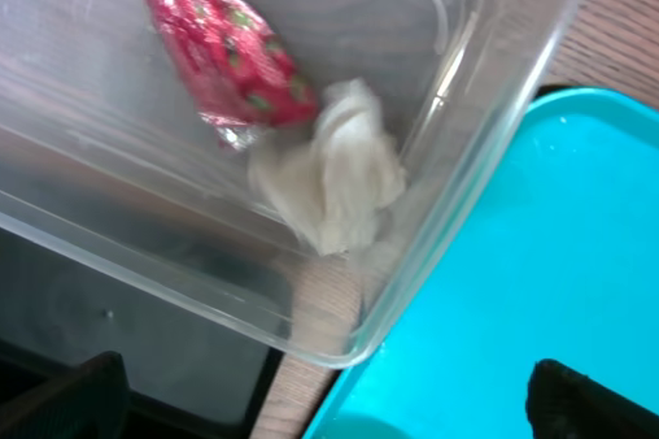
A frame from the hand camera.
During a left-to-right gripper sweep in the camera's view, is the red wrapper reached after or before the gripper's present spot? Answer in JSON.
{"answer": "before"}

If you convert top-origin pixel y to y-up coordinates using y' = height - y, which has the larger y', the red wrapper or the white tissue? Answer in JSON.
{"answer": "the red wrapper"}

